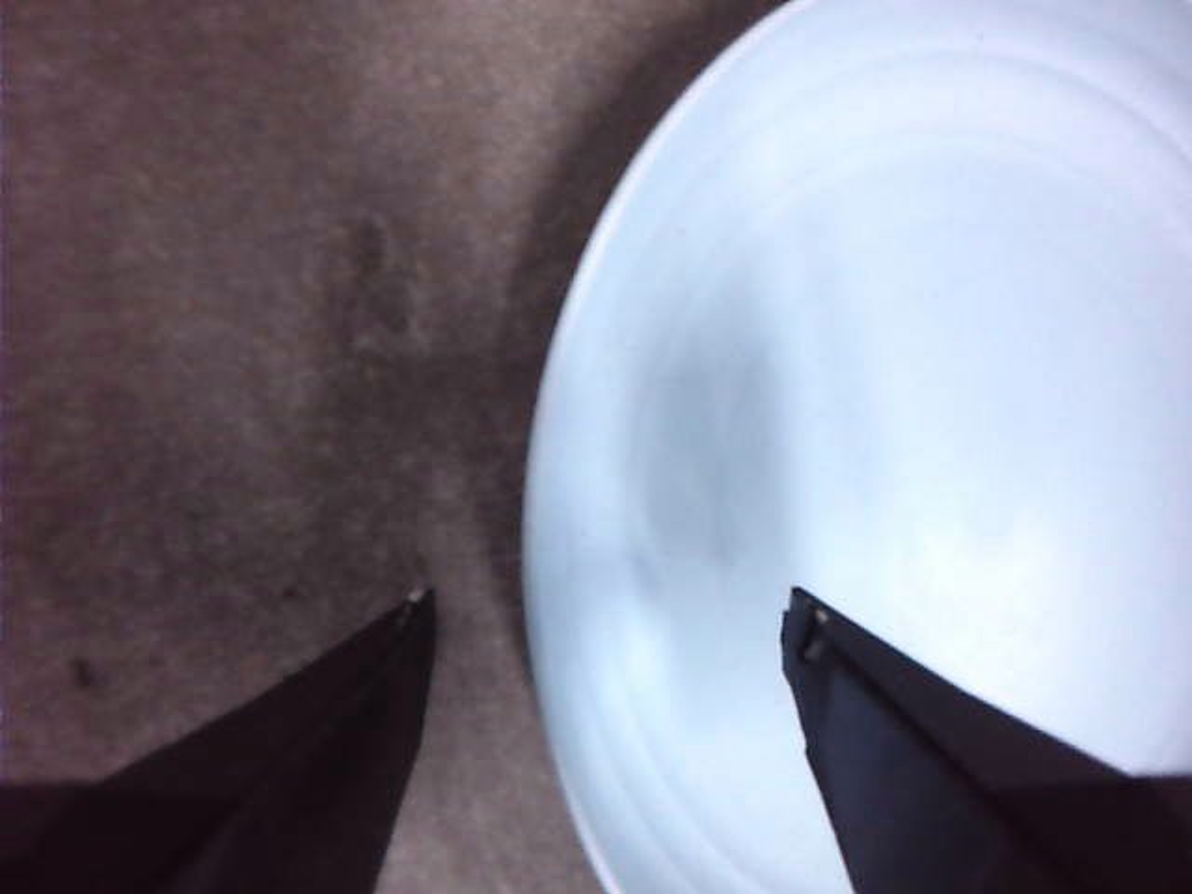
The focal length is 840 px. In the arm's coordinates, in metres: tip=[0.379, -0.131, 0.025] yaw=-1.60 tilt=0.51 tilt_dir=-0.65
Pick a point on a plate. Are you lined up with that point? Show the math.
Plate: pixel (870, 362)
Spot straight below the gripper: (596, 613)
Offset right in the picture ≈ 0.057 m
Offset up in the picture ≈ 0.046 m
Picture right, in the arm's axes = (cos(yaw), sin(yaw)) = (cos(-1.60), sin(-1.60)) = (-0.029, -1.000)
Picture up, in the arm's axes = (-sin(yaw), cos(yaw)) = (1.000, -0.029)
Move = offset right × picture right + offset up × picture up = 0.057 × (-0.029, -1.000) + 0.046 × (1.000, -0.029) = (0.044, -0.058) m
Target = tip + move = (0.379, -0.131) + (0.044, -0.058) = (0.423, -0.189) m
Distance to move = √(0.044² + (-0.058)²) = 0.073 m
Lined up (within 0.02 m)? 0.073 ≥ 0.02, so no
